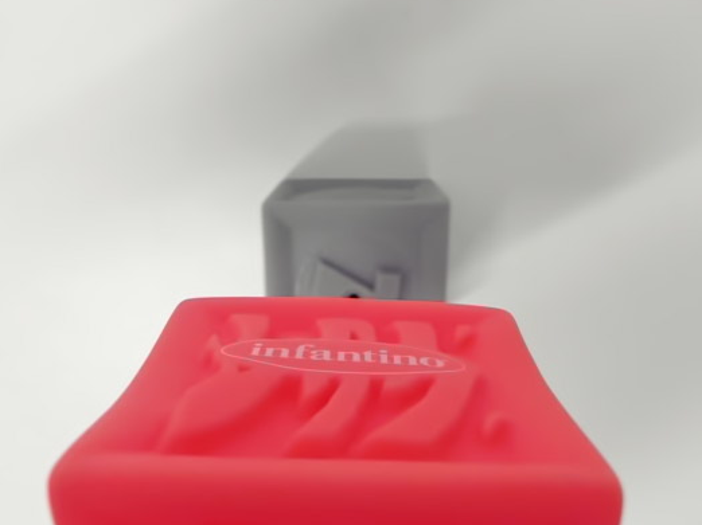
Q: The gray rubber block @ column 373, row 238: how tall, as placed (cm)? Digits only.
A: 5.2
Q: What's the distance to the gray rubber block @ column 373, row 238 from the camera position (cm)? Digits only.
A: 19.9
